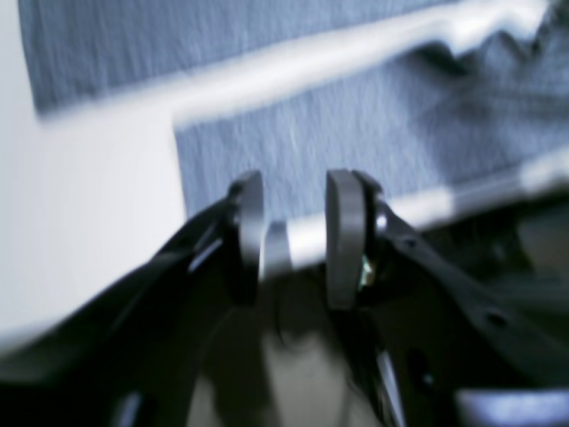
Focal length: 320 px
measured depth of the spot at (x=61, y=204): 24.1 centimetres
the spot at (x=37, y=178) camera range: 24.4 centimetres
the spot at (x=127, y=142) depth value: 24.5 centimetres
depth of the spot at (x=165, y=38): 25.6 centimetres
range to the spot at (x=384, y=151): 23.8 centimetres
